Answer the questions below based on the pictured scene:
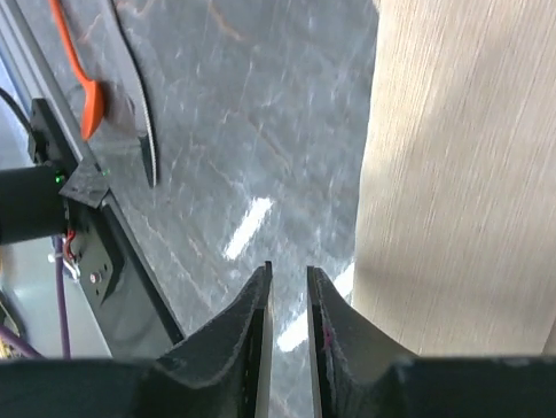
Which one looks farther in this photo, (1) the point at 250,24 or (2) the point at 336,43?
(1) the point at 250,24

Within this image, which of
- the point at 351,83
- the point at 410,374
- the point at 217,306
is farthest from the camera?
the point at 217,306

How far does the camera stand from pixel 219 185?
9.51 inches

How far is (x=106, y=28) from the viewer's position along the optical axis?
12.12 inches

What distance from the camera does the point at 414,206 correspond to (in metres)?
0.143

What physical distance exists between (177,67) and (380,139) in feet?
0.489

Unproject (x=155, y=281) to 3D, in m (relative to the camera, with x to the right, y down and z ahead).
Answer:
(-0.089, 0.053, 0.330)

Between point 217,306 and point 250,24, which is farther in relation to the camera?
point 217,306

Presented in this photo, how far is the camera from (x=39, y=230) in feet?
1.241

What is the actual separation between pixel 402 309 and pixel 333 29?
10.5 centimetres

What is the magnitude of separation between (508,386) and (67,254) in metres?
0.435

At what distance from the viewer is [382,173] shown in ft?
0.490

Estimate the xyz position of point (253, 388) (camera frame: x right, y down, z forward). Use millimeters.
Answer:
(-4, 32, 79)

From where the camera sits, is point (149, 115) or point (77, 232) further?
point (77, 232)

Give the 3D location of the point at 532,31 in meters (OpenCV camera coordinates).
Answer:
(0.066, -0.046, 0.113)

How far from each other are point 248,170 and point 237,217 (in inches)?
1.09

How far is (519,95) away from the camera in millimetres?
120

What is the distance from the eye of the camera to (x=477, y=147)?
0.422 ft

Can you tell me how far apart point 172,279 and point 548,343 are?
0.232 metres

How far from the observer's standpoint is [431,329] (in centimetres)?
14.7

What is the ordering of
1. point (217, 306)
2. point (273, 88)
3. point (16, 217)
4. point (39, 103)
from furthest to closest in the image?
point (39, 103) → point (16, 217) → point (217, 306) → point (273, 88)

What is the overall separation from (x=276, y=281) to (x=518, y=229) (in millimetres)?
121

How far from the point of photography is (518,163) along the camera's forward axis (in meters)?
0.123
